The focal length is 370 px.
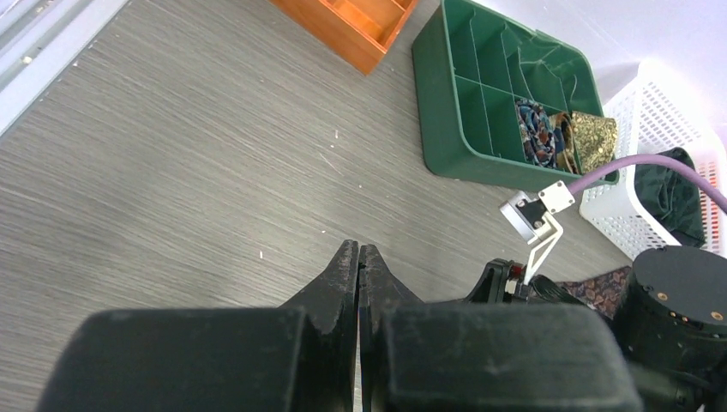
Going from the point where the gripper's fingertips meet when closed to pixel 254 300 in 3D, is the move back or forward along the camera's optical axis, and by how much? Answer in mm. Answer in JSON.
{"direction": "forward", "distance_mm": 188}

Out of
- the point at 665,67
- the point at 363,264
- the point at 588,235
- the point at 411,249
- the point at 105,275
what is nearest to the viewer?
the point at 363,264

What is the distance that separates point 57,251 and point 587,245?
67.3 centimetres

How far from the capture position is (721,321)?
182mm

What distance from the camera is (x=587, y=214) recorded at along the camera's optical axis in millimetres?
597

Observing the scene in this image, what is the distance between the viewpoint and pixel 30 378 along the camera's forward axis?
256 mm

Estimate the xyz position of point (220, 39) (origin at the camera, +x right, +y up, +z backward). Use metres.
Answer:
(-0.154, 0.182, -0.397)

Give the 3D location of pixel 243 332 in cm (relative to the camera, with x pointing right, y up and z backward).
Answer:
(-1.1, -1.1, -3.3)

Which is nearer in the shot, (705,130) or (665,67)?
(665,67)

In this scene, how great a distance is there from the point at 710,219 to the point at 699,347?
613mm

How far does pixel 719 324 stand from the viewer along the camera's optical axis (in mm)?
181

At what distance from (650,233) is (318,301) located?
2.034ft

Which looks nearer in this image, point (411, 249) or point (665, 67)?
point (411, 249)

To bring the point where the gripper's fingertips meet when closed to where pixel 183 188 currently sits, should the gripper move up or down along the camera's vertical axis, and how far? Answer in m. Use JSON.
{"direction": "up", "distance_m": 0.036}

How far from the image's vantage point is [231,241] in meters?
0.344

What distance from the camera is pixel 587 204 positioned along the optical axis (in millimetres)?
594

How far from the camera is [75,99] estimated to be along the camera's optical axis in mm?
317

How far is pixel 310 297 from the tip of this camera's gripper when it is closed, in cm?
6.1

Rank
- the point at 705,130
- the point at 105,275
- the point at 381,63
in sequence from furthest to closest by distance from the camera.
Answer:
the point at 705,130 → the point at 381,63 → the point at 105,275

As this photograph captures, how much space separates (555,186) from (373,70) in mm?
303

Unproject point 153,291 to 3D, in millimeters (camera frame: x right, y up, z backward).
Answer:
(-174, -69, -304)

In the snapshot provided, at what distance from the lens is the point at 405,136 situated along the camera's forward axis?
47.9cm

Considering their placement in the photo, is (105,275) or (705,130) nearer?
(105,275)

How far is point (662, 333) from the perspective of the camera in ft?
0.658

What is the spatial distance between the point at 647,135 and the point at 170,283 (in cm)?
86.4

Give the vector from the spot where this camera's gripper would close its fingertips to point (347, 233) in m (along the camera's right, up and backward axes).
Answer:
(-0.014, -0.010, -0.252)

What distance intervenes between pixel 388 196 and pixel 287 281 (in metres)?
0.157
